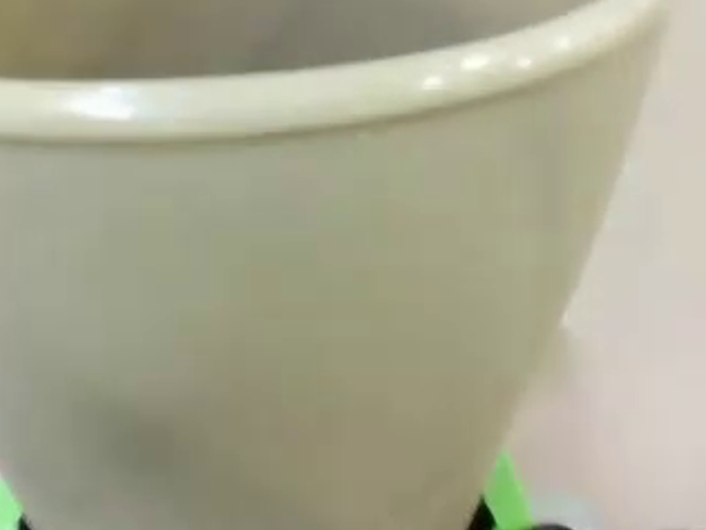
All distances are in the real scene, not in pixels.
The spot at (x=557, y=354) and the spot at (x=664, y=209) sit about 0.103 meters from each other.
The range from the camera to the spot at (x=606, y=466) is 0.386 meters.
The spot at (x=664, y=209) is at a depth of 0.432 meters.
